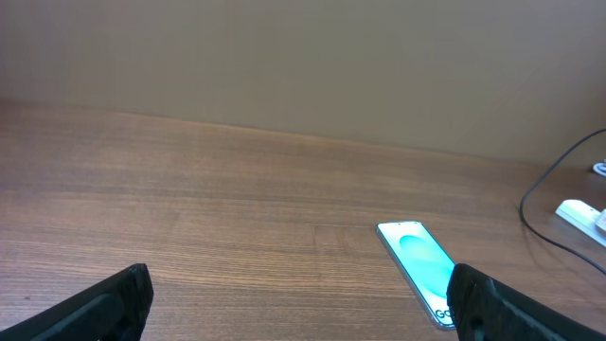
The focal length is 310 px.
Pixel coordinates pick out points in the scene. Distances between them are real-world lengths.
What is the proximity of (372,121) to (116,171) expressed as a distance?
1.525 ft

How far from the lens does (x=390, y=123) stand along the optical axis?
0.641 meters

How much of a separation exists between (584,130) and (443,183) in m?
0.420

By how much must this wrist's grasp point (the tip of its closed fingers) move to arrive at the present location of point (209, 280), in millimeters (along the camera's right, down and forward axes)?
(-89, 71, 199)

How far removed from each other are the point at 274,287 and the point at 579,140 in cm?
79.3

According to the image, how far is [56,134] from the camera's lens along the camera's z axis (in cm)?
47.9

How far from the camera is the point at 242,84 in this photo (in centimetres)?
57.7

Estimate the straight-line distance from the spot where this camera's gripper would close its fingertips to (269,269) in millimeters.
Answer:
235

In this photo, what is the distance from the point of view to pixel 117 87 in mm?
562

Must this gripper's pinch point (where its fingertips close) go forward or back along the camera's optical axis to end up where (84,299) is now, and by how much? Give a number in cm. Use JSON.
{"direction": "back", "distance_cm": 2.7}

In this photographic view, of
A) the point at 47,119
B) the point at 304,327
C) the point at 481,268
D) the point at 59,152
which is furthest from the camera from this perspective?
the point at 47,119

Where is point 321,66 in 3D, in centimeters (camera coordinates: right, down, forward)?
(3.3, -19.5, 57.1)

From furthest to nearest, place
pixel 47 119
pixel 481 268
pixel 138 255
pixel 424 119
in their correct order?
pixel 424 119, pixel 47 119, pixel 481 268, pixel 138 255

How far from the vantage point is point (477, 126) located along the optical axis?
0.659m

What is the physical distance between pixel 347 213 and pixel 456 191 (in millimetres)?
234

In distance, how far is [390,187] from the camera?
0.506 m

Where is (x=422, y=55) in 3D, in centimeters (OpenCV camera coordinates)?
(22.3, -21.8, 57.4)

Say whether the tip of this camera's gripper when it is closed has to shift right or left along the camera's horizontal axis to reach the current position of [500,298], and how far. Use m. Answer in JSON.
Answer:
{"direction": "right", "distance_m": 0.047}

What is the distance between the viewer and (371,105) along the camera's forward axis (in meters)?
0.616

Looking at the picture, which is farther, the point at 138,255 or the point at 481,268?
the point at 481,268

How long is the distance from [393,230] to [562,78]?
537 mm

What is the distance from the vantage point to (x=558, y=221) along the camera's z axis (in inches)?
19.73

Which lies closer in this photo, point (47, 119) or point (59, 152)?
point (59, 152)

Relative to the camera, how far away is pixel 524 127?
2.195ft

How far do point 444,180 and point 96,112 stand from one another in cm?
65.6

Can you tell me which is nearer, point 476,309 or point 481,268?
point 476,309

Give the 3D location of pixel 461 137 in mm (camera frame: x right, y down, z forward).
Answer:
(345, -74, 669)
